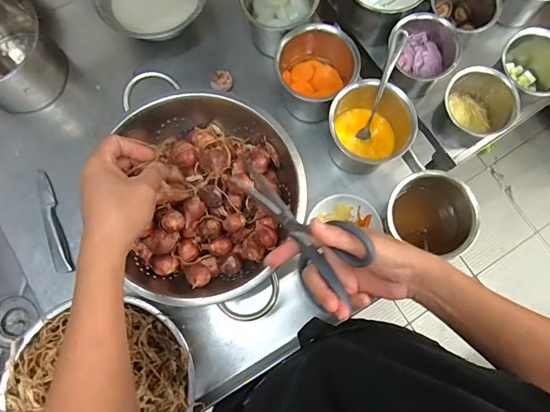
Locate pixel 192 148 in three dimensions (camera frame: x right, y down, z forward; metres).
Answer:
(-0.107, -0.074, 0.518)

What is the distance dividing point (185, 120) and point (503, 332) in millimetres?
465

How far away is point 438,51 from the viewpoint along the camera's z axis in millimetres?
690

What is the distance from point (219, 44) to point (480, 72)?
16.96 inches

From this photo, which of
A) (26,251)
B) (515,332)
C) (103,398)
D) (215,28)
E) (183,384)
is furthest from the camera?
(215,28)

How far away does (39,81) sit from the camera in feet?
1.976

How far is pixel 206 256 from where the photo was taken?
0.521 meters

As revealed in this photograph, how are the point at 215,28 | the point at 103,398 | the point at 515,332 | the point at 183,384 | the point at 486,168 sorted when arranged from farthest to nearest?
the point at 486,168, the point at 215,28, the point at 183,384, the point at 515,332, the point at 103,398

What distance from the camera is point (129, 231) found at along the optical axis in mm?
369

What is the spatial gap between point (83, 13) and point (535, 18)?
841 millimetres

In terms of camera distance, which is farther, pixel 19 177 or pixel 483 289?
pixel 19 177

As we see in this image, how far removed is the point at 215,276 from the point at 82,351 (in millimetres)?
221

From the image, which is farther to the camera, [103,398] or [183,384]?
[183,384]

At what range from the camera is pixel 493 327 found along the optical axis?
365mm

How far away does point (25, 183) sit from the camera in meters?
0.601

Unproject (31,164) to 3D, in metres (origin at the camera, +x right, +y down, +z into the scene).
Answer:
(-0.373, -0.062, 0.612)

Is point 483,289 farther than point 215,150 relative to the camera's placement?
No

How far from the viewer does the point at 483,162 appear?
4.894 ft

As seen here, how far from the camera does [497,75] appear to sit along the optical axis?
0.625m

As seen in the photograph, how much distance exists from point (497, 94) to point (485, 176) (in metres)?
0.940

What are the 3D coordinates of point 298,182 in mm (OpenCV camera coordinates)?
(31, -30, 499)

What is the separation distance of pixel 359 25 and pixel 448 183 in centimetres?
37.5

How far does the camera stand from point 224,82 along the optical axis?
62.1cm
